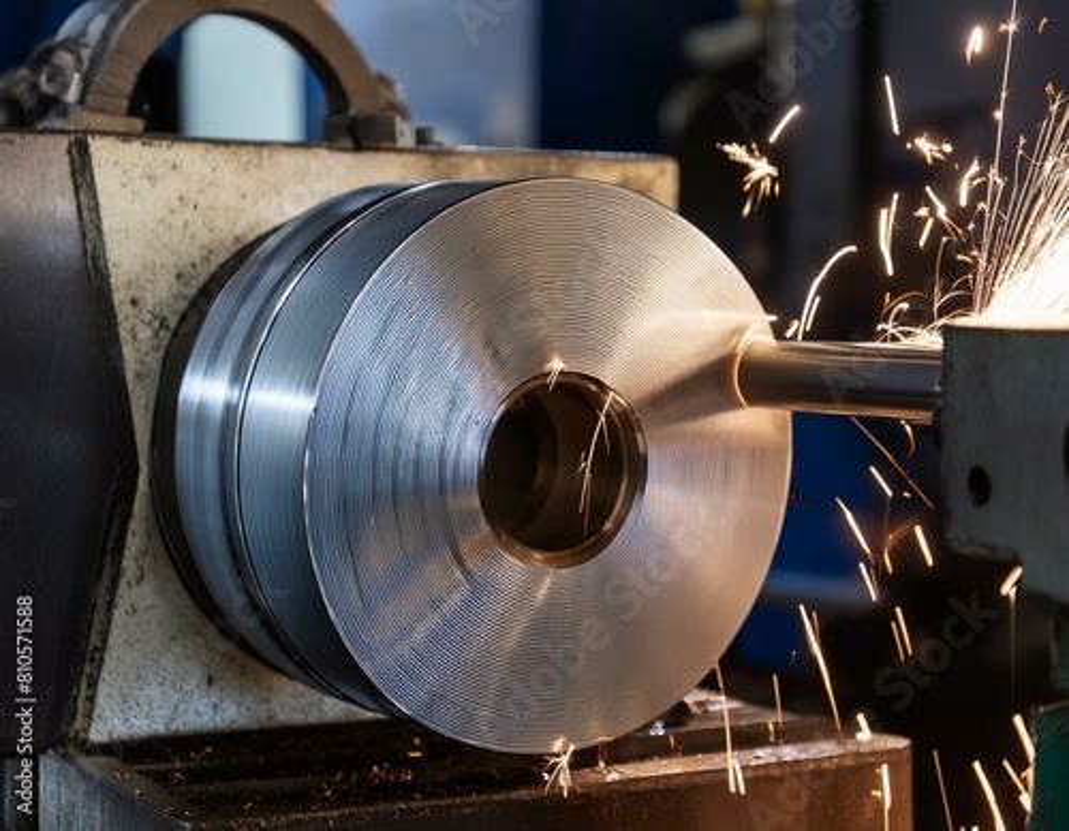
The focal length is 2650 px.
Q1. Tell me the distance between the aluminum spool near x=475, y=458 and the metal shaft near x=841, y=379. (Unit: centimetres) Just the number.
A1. 13.0

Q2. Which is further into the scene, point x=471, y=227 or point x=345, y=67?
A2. point x=345, y=67

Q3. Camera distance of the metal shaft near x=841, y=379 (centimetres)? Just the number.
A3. 92.3

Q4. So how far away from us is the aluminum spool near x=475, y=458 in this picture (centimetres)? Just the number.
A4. 91.4

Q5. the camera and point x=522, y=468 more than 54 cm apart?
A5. Yep

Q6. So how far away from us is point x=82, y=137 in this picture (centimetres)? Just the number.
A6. 101.1

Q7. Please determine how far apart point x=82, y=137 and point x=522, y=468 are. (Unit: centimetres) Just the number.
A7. 21.0

